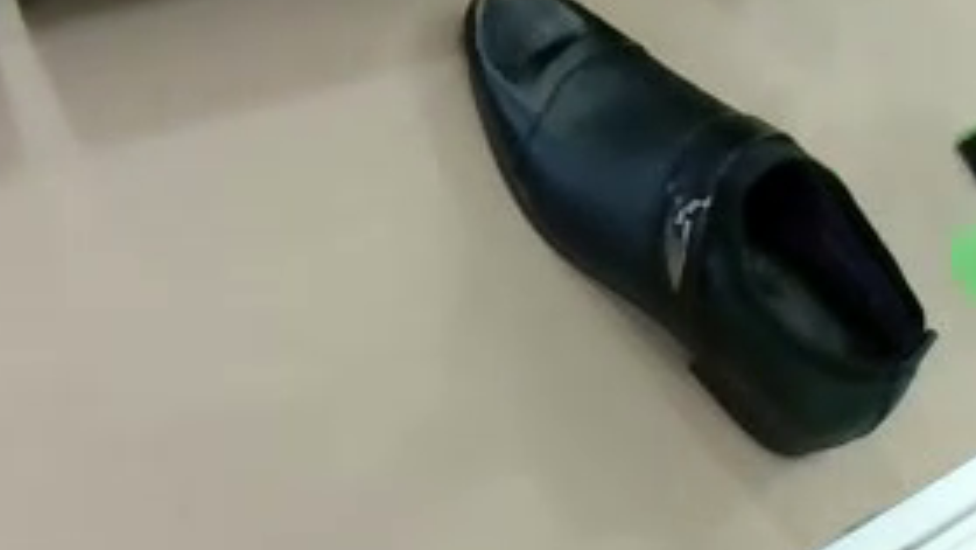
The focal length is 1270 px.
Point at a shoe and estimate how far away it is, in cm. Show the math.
Location: (669, 197)
Endpoints: (605, 286), (759, 123)
Apparent span = sqrt((759 - 605)**2 + (286 - 123)**2) = 224 px
Physical span ~ 10.0 cm
Distance = focal length * physical span / apparent span = 1270 * 10.0 / 224 = 56.7 cm
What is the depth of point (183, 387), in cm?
52.0
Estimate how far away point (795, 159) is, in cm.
52.2
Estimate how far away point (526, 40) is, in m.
0.585
